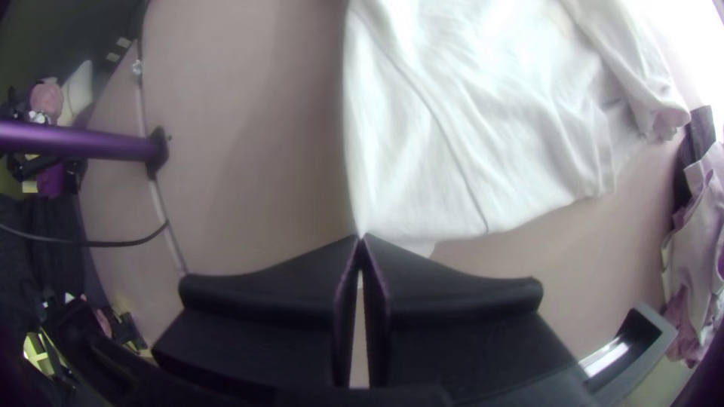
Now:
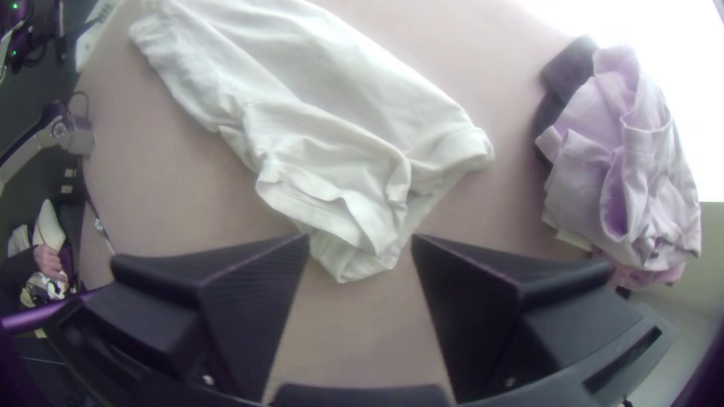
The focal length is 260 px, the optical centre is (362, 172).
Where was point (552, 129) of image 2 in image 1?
[698, 164]
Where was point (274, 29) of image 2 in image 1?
out of view
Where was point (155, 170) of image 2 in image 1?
[261, 10]
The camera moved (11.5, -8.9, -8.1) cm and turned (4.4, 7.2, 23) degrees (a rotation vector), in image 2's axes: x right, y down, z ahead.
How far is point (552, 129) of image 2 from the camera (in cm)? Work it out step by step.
In image 1: (698, 164)
Lens distortion: too large to triangulate
Estimated depth ~ 19.6 cm
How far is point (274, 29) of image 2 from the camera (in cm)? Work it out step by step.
In image 1: out of view, so can't triangulate
Estimated depth ~ 27.4 cm
